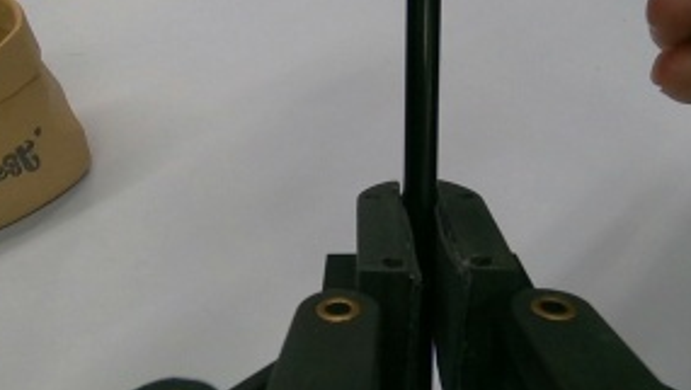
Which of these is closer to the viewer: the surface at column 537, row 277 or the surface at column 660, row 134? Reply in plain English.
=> The surface at column 537, row 277, by the look of it.
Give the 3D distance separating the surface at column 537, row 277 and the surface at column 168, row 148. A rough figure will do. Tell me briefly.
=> About 7 inches.
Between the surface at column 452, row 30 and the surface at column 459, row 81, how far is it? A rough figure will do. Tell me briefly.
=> About 2 inches.
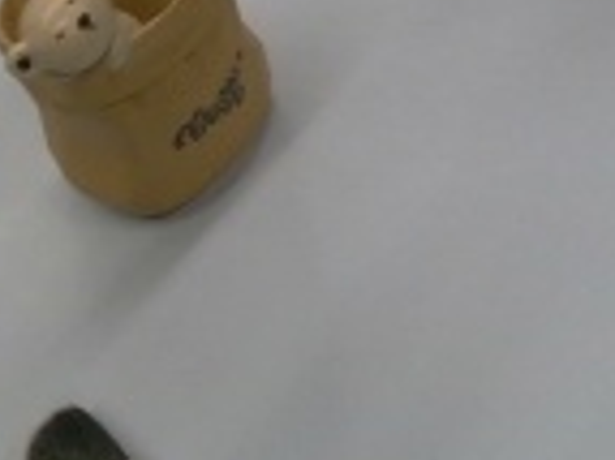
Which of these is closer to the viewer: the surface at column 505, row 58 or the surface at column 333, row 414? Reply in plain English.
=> The surface at column 333, row 414, by the look of it.
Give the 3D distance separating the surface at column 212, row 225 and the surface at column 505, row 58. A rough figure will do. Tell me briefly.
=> About 5 inches.
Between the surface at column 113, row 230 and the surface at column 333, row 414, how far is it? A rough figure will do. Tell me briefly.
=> About 4 inches.
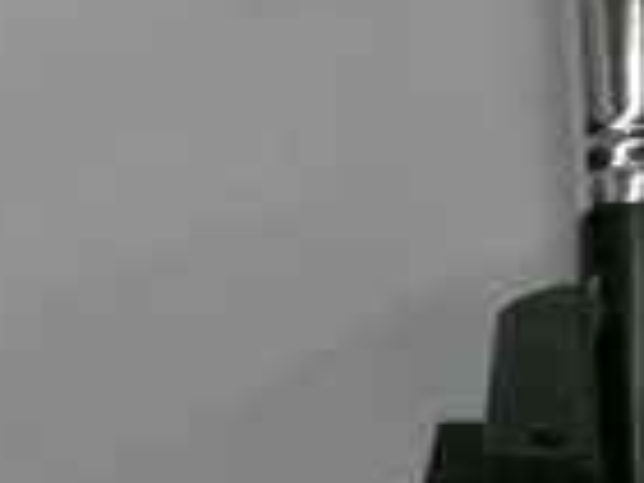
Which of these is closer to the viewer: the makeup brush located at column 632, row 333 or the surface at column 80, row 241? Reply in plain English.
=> The makeup brush located at column 632, row 333, by the look of it.
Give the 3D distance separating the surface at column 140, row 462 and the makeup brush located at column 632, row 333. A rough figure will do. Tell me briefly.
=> About 2 inches.
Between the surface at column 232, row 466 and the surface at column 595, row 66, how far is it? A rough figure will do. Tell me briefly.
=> About 2 inches.
